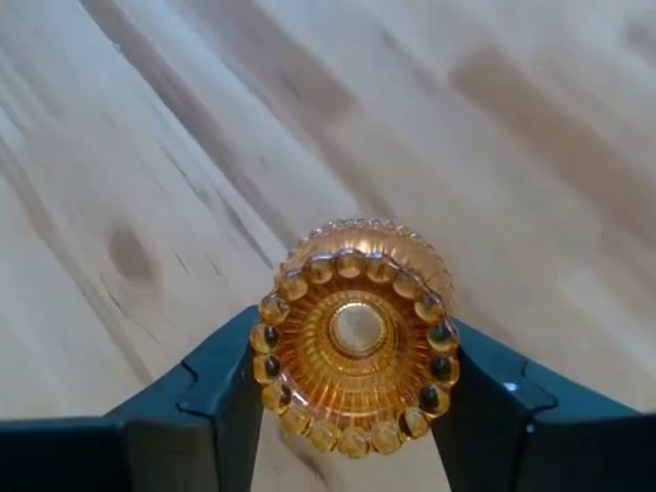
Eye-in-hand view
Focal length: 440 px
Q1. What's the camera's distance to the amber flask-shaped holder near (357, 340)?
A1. 0.086 m

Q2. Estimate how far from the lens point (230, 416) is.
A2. 0.068 m

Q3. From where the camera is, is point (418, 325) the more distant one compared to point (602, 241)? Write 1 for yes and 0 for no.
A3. 0

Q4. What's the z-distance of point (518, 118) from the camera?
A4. 0.246 m

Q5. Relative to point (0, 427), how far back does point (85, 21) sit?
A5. 0.251 m

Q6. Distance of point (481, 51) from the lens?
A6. 0.262 m

